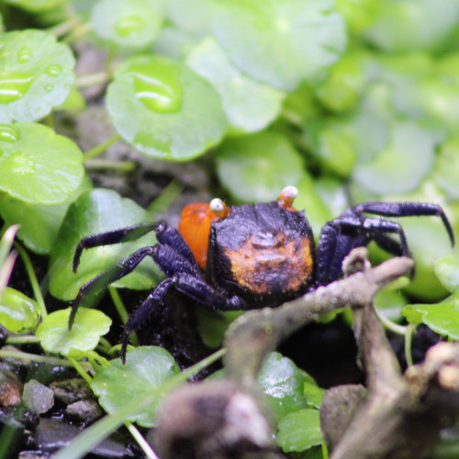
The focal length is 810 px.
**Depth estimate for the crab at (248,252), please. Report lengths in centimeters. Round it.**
16 cm or so.

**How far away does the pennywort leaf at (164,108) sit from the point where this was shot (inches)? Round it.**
I'd estimate 7 in.

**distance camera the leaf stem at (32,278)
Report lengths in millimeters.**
I'd estimate 156 mm.

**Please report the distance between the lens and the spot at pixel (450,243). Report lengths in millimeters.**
About 191 mm.

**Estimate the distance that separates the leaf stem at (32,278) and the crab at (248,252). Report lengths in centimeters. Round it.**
Roughly 4 cm.

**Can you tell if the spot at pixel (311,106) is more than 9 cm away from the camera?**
Yes

